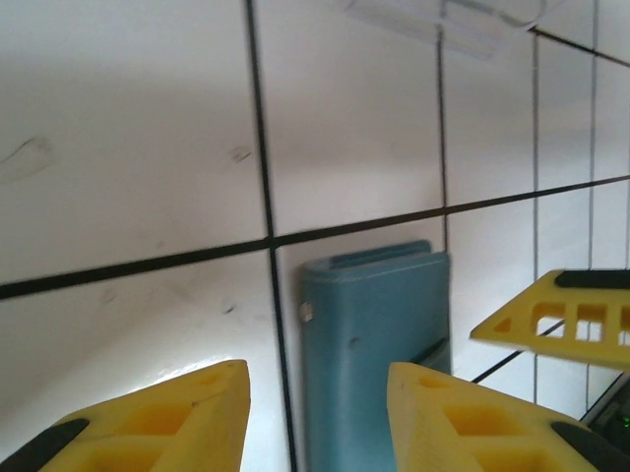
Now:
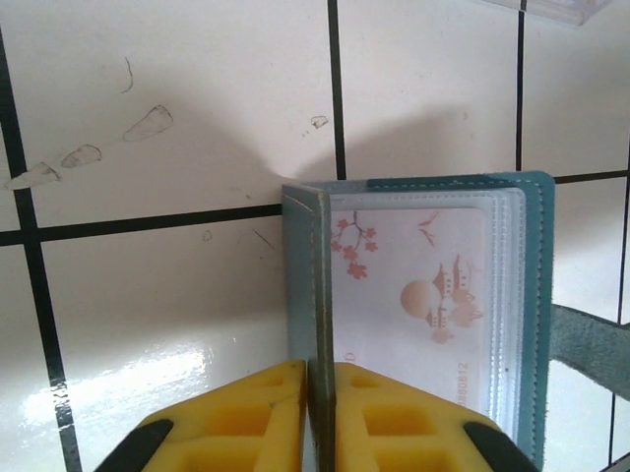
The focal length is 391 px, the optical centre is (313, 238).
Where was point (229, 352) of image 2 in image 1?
hidden
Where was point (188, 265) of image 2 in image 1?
[84, 335]
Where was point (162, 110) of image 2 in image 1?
[40, 144]
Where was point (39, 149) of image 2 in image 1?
out of view
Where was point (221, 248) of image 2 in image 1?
[128, 309]
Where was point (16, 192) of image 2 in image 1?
out of view
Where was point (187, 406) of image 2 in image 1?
on the gripper
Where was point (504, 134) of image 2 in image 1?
[429, 161]
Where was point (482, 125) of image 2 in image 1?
[409, 153]
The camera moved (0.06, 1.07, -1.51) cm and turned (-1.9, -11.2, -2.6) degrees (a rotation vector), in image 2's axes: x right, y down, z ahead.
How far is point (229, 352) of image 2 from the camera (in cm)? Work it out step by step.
In image 1: hidden, so can't triangulate
Estimated depth ≈ 13.6 cm
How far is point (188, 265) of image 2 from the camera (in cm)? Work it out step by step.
In image 1: (84, 335)
Lens distortion: small
Corrected for the turn = (84, 335) rotated by (1.9, 11.2, 2.6) degrees = (175, 306)
Parallax in y = 306 − 265 = 41 px
Pixels from centre = 306 − 238 = 68 px
Depth = (focal length × move down − pixels from centre × move ahead) ÷ parallax = (391 × 1.07 − 68 × (-1.51)) ÷ 41 = (418.37 − (-102.68)) ÷ 41 = 521.05 ÷ 41 = 12.7 cm
